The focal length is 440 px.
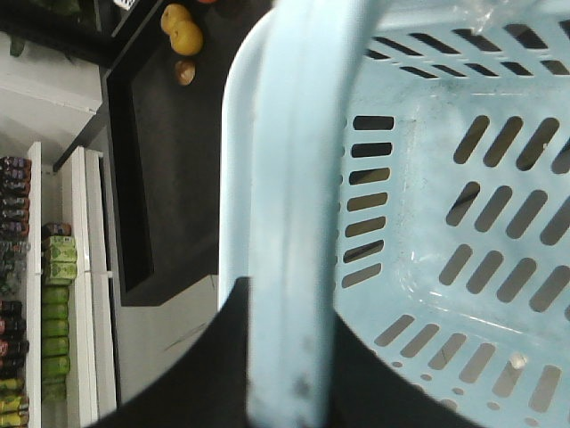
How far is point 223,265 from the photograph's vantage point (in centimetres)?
22.6

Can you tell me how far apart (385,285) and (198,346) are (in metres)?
0.24

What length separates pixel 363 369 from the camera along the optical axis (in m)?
0.07

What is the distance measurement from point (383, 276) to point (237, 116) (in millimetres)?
160

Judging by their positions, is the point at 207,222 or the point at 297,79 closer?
the point at 297,79

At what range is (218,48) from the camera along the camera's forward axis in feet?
3.47

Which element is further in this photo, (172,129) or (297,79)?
(172,129)

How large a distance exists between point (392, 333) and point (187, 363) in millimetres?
231

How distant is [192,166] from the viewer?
1050 mm

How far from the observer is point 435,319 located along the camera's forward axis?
28.9cm

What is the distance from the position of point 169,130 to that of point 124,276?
0.39 meters

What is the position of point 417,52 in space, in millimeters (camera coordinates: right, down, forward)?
(65, -65, 203)

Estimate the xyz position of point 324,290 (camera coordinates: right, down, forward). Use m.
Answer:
(0.008, 0.016, 0.073)

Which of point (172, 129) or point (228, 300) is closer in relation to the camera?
point (228, 300)

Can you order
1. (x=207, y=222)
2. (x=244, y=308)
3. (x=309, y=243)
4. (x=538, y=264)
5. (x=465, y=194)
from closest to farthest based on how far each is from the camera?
(x=309, y=243), (x=244, y=308), (x=538, y=264), (x=465, y=194), (x=207, y=222)

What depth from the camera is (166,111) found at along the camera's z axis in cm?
118.1

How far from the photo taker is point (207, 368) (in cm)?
7.4

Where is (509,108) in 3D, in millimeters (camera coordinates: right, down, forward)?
(136, -50, 258)

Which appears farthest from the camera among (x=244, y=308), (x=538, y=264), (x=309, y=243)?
(x=538, y=264)

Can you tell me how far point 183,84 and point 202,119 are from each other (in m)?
0.14

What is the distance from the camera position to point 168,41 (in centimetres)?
123.6

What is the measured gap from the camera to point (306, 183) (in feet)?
0.24

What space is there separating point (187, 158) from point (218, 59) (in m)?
0.25
